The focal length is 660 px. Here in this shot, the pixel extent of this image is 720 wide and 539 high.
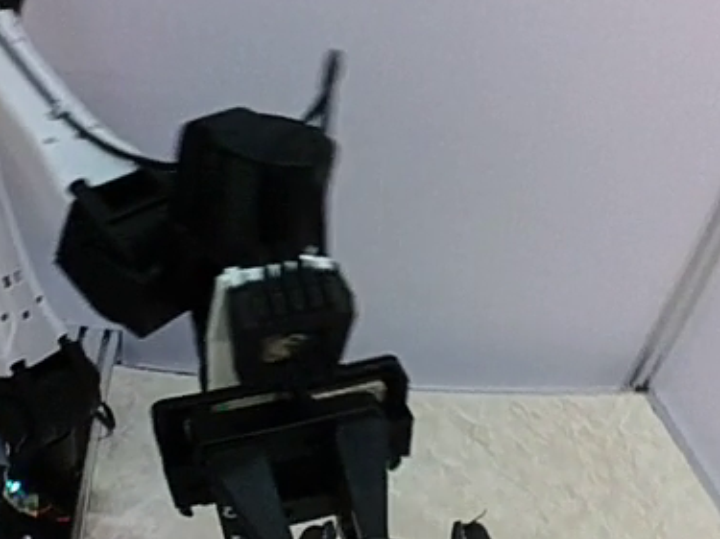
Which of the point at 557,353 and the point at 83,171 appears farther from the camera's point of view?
the point at 557,353

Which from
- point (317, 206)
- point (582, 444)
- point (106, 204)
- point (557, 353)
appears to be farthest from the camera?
point (557, 353)

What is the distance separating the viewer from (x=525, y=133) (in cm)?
67.7

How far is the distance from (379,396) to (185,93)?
0.440 meters

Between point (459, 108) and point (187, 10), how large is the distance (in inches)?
11.33

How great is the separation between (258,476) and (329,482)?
0.047 m

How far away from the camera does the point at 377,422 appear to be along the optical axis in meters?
0.237

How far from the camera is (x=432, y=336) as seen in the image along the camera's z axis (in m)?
0.814

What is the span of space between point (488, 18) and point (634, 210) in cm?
31.9

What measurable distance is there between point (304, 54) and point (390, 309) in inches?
12.75

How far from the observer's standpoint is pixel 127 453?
1.959ft

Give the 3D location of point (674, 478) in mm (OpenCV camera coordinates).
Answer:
(388, 268, 727)

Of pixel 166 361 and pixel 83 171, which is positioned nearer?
pixel 83 171

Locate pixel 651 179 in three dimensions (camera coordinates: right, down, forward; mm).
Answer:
(356, -106, 740)

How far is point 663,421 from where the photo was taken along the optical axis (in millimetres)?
831

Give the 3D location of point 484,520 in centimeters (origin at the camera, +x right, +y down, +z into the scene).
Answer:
(12.5, 25.8, 62.9)

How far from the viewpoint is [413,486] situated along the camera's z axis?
0.652 meters

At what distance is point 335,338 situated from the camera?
19.8 cm

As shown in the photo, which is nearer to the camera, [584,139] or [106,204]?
[106,204]

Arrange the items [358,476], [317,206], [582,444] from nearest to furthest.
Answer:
[358,476] < [317,206] < [582,444]

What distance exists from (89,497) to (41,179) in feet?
1.106

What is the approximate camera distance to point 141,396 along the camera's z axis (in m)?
0.668

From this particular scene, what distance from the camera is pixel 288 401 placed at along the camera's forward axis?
0.791 ft
